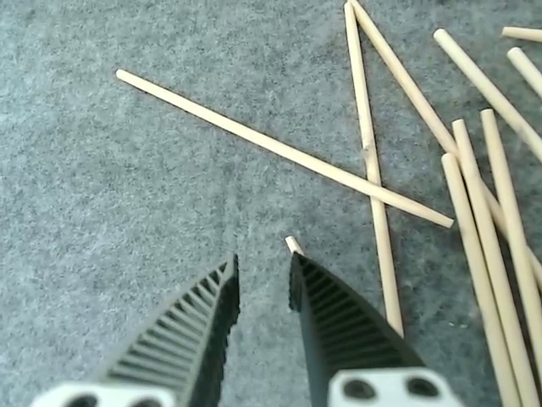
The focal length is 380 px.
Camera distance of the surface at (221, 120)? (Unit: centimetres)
It's about 19.7cm away.
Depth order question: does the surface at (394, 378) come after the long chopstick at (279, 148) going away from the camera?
No
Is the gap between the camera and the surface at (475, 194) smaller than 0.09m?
No
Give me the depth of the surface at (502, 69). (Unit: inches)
Close to 6.9in.
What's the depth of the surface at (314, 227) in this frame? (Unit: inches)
The depth is 7.0in.
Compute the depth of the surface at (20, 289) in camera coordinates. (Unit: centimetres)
Somewhere near 20.4cm.
